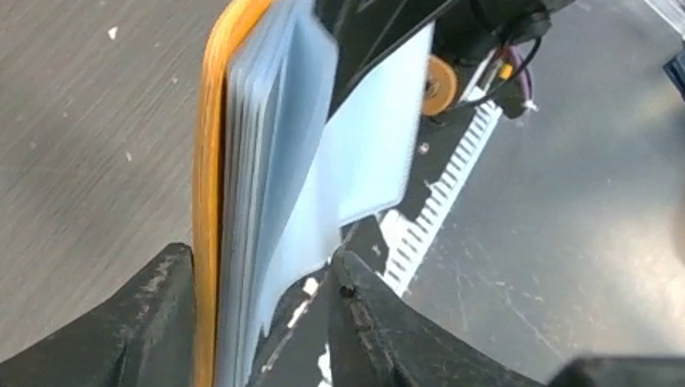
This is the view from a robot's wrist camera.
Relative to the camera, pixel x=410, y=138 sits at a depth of 10.1 in.
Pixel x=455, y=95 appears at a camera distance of 27.0 in.
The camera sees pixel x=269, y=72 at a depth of 5.4 in.
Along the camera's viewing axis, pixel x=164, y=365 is 3.9 in out.
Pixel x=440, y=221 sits 25.4 in from the camera.
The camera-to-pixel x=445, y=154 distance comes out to 26.2 in.
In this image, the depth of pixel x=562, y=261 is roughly 27.5 in.
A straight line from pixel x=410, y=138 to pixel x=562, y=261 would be 19.2 in long.
